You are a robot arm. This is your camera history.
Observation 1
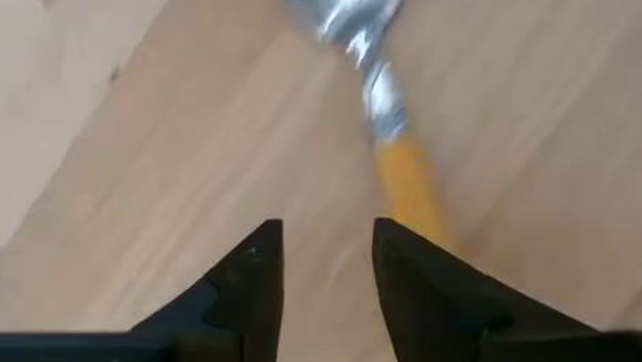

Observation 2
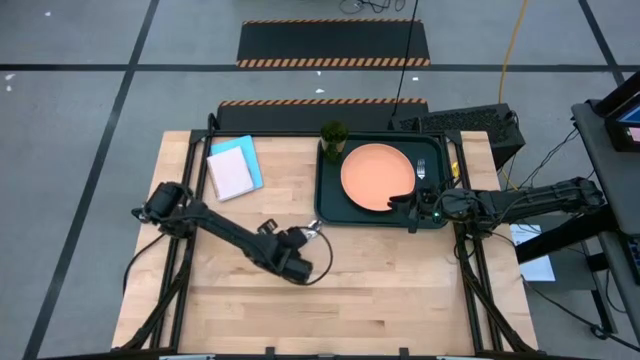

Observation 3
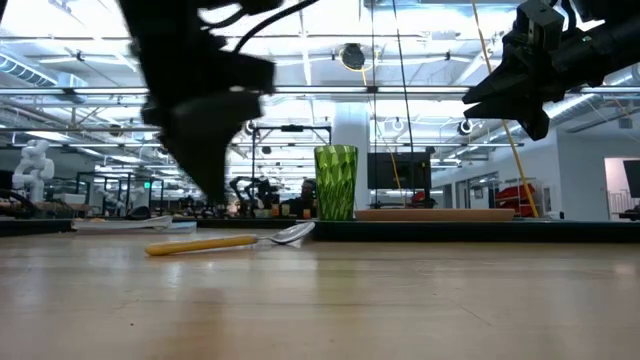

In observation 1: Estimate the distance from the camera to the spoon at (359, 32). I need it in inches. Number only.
6.1
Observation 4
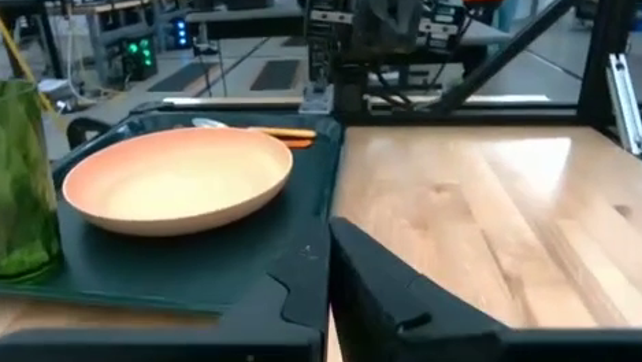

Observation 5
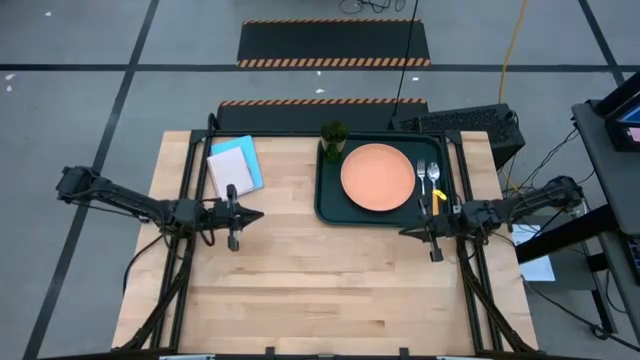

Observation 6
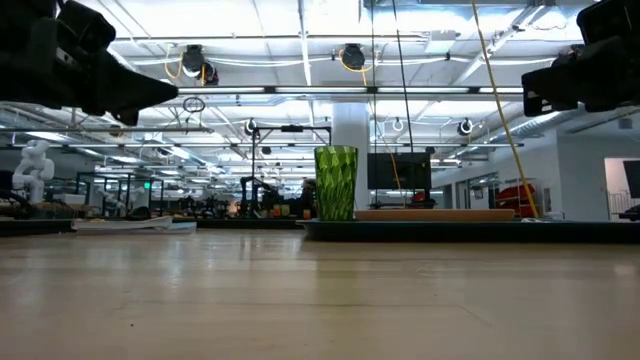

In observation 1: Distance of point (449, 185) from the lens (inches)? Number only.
5.8
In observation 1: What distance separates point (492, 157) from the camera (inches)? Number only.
5.7
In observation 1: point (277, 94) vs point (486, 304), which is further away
point (277, 94)
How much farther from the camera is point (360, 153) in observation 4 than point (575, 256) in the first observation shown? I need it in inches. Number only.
19.4
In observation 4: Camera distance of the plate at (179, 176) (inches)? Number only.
22.2
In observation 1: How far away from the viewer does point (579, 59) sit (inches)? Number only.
5.6
